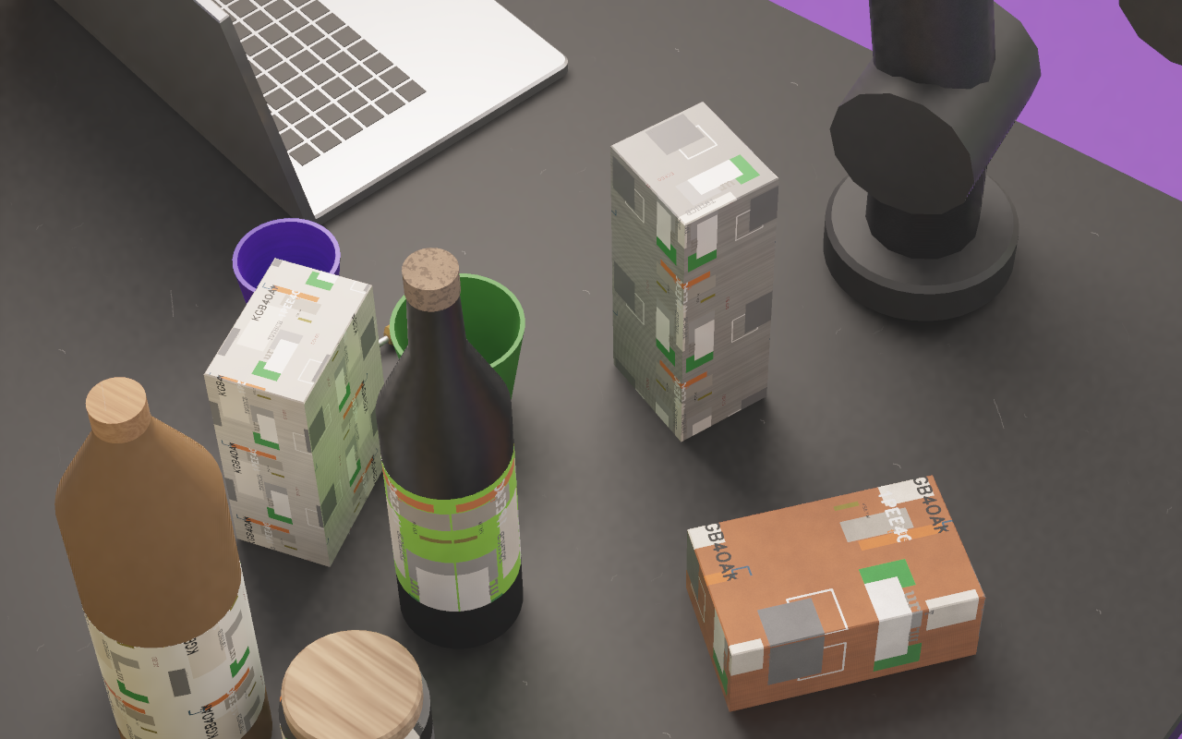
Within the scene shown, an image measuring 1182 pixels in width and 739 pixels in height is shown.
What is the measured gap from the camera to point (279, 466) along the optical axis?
154.8 centimetres

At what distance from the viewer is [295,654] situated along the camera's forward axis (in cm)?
157.2

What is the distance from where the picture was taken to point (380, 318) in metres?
1.743

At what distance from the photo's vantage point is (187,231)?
1.796 meters

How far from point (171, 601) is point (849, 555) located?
0.411 metres

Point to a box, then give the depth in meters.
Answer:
(693, 269), 1.548 meters

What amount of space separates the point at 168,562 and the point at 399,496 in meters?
0.176

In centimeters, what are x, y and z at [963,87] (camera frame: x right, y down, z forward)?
(23.0, -17.4, 160.9)

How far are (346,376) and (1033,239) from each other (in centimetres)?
51.3

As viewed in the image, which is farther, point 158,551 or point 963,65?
point 963,65

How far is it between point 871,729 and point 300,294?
0.423m

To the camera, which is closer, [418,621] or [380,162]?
[418,621]

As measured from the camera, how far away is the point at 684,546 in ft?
5.311

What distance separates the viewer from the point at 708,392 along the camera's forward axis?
1.650 m

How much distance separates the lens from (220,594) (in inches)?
54.66

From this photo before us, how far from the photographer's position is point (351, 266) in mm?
1773

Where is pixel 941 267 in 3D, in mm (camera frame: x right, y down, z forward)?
(231, -67, 1717)

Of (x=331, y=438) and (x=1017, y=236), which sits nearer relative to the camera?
(x=331, y=438)
